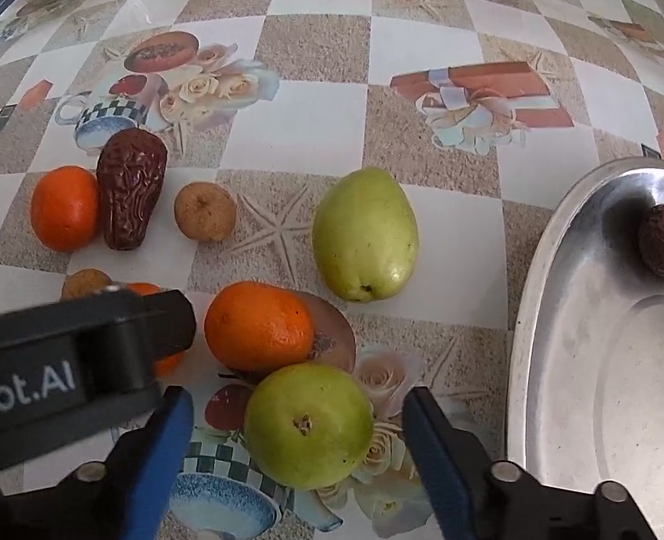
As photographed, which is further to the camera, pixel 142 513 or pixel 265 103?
pixel 265 103

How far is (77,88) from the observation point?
211mm

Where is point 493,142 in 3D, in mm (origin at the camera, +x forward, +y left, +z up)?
(185, -83, 65)

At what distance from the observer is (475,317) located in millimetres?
154

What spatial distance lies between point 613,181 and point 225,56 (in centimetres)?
21.9

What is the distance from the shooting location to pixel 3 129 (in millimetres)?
204

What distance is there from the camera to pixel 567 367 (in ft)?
0.473

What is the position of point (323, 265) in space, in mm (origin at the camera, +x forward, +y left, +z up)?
(135, 3, 1)

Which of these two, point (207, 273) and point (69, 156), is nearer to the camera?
point (207, 273)

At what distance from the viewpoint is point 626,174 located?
0.470 feet

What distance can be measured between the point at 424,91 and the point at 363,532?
0.682 feet

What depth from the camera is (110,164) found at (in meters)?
0.148

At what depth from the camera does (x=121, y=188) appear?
14.9cm

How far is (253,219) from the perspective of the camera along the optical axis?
17.2 centimetres

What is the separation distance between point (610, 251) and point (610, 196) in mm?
30

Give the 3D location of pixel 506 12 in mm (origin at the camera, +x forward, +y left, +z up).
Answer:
(229, -133, 189)

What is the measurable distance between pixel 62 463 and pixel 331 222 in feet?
0.497

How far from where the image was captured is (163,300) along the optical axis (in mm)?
112

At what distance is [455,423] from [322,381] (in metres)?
0.068

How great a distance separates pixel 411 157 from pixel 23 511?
0.195 m

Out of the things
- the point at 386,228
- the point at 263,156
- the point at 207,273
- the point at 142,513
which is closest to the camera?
the point at 142,513

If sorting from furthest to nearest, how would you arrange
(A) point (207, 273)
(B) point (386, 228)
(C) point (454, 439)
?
(A) point (207, 273)
(B) point (386, 228)
(C) point (454, 439)

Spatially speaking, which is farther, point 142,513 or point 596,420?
point 596,420
